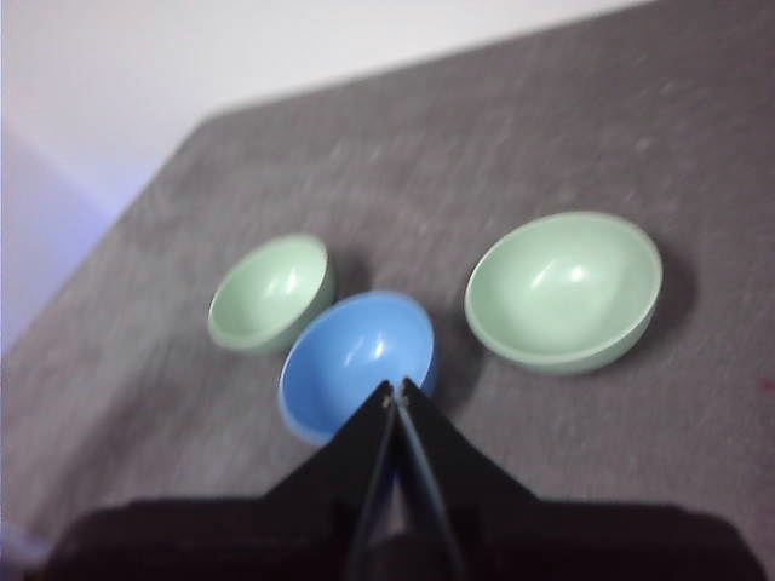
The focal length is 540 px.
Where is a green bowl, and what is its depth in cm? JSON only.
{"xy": [561, 297], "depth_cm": 43.4}
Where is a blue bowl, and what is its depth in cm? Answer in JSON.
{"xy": [372, 338], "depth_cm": 49.3}
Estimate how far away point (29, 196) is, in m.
1.123
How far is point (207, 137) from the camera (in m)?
1.001
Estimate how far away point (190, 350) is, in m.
0.621
